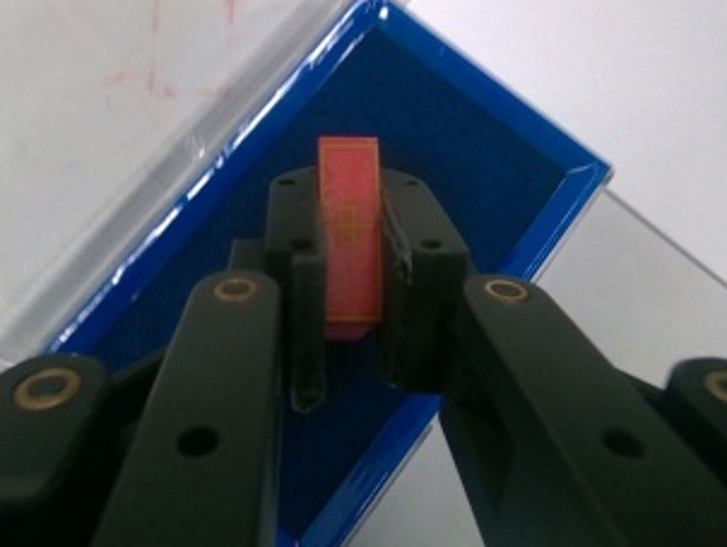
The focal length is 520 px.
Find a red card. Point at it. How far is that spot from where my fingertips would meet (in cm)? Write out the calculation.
Where the fingertips would meet: pixel (328, 240), depth ≈ 10.8 cm
Red card: pixel (350, 237), depth ≈ 10.3 cm
Forward = object depth − fingertip depth = 10.3 − 10.8 = -0.5 cm
Right of the fingertips ≈ 0.4 cm
Down from the fingertips ≈ 0.0 cm
Straight-line distance = √(forward² + right² + down²) = √((-0.5)² + 0.4² + 0.0²) = 0.6 cm
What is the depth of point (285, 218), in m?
0.097
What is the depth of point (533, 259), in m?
0.133
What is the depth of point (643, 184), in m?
0.154
